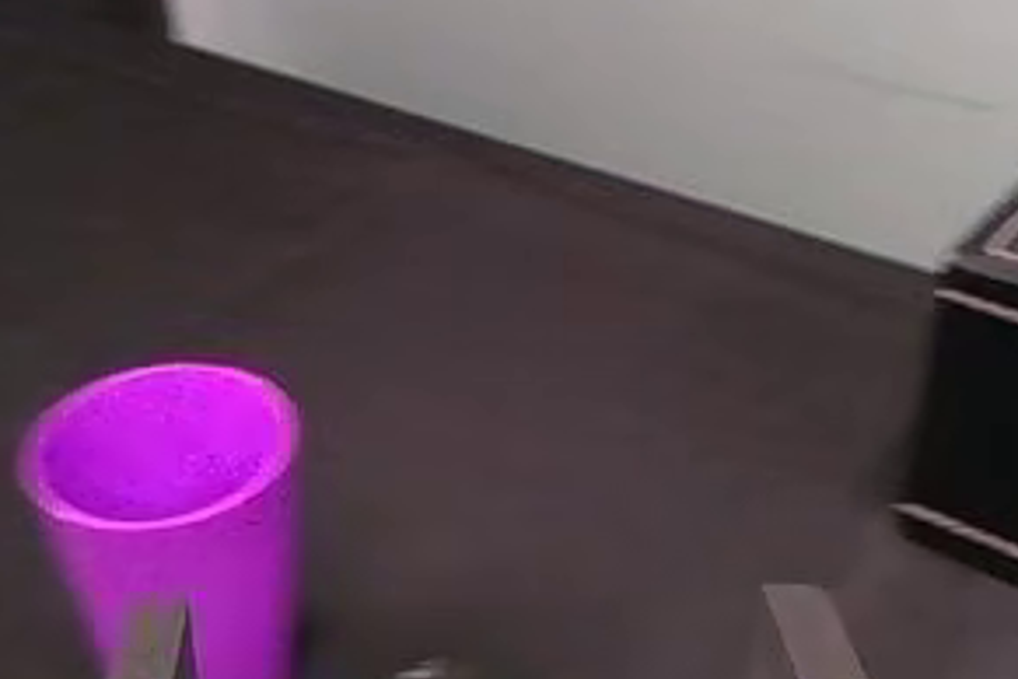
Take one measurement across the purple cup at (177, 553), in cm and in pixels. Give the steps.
Actual span: about 5.7 cm
Edges: (54, 553), (295, 553)
Span in the image = 295 - 54 = 241 px
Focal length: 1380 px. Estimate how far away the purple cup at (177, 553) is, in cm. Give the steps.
Distance from the camera = focal length * actual span / span in the image = 1380 * 5.7 / 241 = 32.6 cm
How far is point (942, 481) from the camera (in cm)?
38.4
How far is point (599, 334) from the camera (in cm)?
50.4
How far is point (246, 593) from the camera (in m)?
0.327
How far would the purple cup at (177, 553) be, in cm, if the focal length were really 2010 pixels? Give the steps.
Distance from the camera = focal length * actual span / span in the image = 2010 * 5.7 / 241 = 47.5 cm
